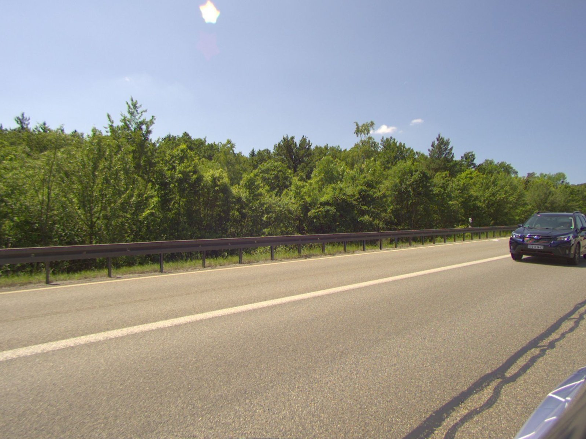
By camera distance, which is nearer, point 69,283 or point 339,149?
point 69,283

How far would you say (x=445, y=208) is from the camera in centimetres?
3661

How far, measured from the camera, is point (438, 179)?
37.6 m

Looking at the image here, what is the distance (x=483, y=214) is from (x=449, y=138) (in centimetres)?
969

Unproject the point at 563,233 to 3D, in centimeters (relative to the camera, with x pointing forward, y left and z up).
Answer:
(1211, -853, -44)

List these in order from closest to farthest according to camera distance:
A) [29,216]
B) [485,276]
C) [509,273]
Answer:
1. [485,276]
2. [509,273]
3. [29,216]

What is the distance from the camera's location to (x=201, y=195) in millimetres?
22297

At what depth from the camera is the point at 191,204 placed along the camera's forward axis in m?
20.4

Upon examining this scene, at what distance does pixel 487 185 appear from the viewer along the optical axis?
4443 cm

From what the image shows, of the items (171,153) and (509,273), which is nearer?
(509,273)

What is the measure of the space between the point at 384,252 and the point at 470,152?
77.9m

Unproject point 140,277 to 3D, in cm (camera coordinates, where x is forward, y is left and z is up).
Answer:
(822, 353, -130)

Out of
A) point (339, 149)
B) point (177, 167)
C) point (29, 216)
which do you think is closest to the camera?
point (29, 216)

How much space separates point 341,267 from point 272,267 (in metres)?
1.95

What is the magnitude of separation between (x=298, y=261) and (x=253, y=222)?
33.8ft

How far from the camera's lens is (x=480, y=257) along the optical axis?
13.5 meters

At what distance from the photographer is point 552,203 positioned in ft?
182

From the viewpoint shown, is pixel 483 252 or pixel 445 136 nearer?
pixel 483 252

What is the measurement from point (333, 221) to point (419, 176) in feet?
45.9

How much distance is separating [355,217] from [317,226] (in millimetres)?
2458

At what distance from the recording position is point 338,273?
30.5 ft

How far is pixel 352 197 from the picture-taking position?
23832 mm

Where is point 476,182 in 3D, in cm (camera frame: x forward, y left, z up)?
(5205, -2527, 493)
